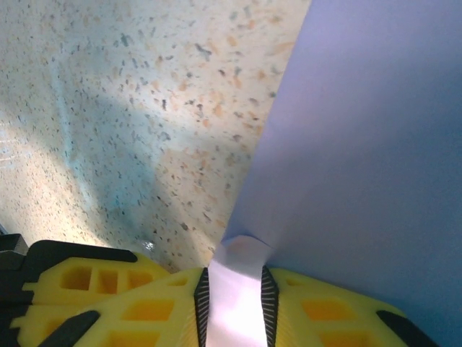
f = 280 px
Q1. Is the sheet at (361, 144) positioned less than 0.04 m from the arm's fingertips?
A) Yes
B) No
A1. B)

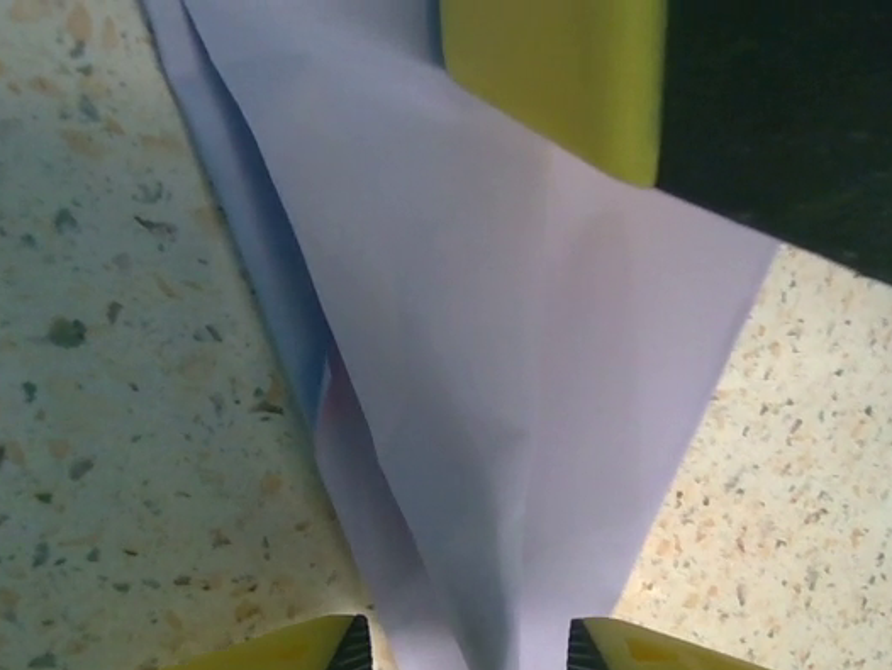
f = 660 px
Q2. Is the pale lilac paper at (511, 374) positioned less than 0.02 m from the arm's fingertips?
A) Yes
B) No
A2. B)

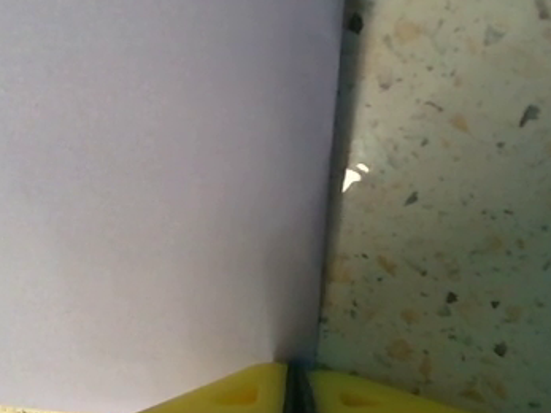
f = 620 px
Q3. Is the paper at (67, 78) positioned less than 0.03 m from the arm's fingertips?
A) No
B) Yes
A3. A)

